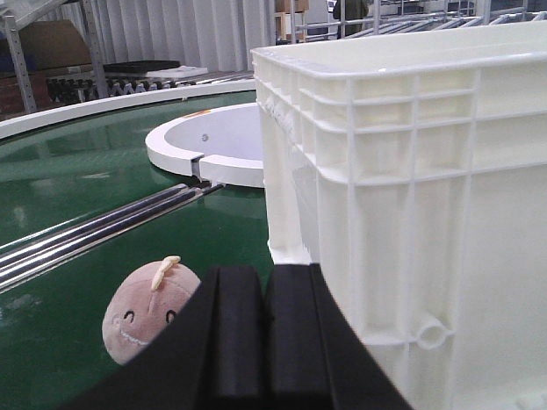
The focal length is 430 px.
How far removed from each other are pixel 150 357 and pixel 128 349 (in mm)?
278

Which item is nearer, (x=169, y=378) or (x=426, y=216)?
(x=169, y=378)

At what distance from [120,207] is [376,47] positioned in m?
0.438

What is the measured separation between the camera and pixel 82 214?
25.60 inches

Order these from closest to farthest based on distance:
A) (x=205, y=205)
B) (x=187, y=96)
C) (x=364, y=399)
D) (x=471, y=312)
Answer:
(x=364, y=399), (x=471, y=312), (x=205, y=205), (x=187, y=96)

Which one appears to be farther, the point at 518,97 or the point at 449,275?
the point at 449,275

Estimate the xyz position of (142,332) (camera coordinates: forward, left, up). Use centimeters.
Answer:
(32.5, 9.6, -9.4)

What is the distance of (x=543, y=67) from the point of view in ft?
0.687

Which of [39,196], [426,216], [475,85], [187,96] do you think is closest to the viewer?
[475,85]

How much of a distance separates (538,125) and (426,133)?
59 millimetres

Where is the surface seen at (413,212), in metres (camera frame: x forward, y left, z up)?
(0.228, -0.073, -0.004)

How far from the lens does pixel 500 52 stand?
46.4 centimetres

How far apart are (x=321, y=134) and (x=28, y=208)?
62.1 cm

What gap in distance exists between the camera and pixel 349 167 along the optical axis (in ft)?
0.723

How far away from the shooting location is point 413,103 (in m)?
0.207

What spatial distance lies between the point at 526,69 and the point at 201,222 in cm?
44.6

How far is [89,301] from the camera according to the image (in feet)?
1.423

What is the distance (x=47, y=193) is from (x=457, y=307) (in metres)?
0.712

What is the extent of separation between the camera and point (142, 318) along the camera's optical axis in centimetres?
32.5

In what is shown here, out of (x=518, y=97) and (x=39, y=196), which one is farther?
(x=39, y=196)

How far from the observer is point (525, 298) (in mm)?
260

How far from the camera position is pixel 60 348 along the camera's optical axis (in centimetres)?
37.4

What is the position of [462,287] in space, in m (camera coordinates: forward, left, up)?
(0.249, -0.105, -0.046)
